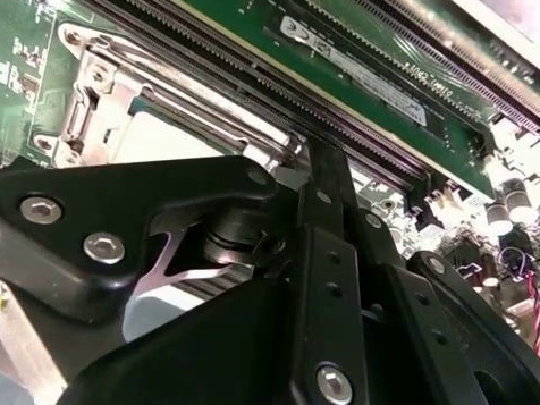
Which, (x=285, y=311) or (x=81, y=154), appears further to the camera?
(x=81, y=154)

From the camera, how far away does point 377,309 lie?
9.3 centimetres

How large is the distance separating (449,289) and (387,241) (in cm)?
1.9

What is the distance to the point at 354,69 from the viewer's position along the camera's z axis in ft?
0.39

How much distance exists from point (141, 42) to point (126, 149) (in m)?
0.04

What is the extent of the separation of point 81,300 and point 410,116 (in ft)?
0.30

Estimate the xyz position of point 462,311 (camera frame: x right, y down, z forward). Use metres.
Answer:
(0.045, 0.025, 0.103)

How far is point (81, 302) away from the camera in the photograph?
7.0 cm

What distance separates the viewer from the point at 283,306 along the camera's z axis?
8.1 centimetres

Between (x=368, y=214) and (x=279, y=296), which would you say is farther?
(x=368, y=214)

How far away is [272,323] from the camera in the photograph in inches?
3.04

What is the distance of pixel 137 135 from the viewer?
161mm

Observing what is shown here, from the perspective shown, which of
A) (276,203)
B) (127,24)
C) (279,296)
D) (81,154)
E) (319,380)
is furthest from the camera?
(81,154)

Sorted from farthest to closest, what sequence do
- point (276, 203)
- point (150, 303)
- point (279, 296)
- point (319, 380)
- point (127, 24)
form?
point (150, 303)
point (127, 24)
point (276, 203)
point (279, 296)
point (319, 380)

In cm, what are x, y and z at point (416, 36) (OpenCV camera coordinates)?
(3.8, -4.3, 11.4)

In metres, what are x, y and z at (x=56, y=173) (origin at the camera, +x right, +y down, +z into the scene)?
(-0.039, -0.005, 0.082)

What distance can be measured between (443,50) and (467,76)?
0.036 ft

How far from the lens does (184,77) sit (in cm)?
14.7

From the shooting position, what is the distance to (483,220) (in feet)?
0.56

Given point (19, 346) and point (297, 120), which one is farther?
point (297, 120)

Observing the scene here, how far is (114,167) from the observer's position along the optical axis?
0.09 metres

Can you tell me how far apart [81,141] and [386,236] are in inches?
4.69

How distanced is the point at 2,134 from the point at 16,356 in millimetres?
141
